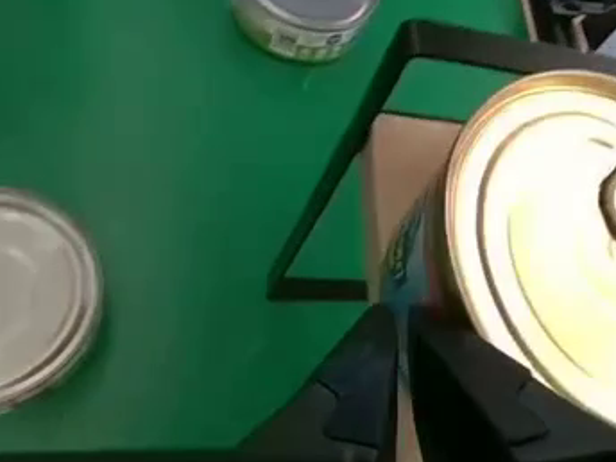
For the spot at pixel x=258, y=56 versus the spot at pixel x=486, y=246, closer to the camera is the spot at pixel x=486, y=246.
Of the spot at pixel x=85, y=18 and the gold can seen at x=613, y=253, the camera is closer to the gold can seen at x=613, y=253.
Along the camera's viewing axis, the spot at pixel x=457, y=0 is 16in out.
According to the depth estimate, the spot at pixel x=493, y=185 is 4in from the camera.
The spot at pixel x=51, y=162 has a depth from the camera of 11in.
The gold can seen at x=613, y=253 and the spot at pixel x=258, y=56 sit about 11in from each other.
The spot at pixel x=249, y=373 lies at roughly 11in from the camera.
